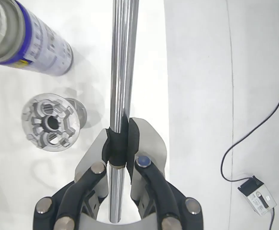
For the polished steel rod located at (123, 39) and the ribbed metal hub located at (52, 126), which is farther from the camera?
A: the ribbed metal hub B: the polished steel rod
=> A: the ribbed metal hub
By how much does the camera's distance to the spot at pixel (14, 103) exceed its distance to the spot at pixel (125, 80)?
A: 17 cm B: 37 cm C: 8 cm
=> C: 8 cm
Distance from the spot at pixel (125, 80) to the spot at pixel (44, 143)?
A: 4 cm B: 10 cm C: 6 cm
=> B: 10 cm
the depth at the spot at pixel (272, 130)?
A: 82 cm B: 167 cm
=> A: 82 cm
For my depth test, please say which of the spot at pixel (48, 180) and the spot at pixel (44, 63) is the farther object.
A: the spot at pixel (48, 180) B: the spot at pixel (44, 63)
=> A: the spot at pixel (48, 180)
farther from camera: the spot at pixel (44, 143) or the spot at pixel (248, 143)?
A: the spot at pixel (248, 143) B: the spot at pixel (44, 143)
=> A: the spot at pixel (248, 143)
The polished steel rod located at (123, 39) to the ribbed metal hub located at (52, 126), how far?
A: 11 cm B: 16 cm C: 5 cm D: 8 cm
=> A: 11 cm
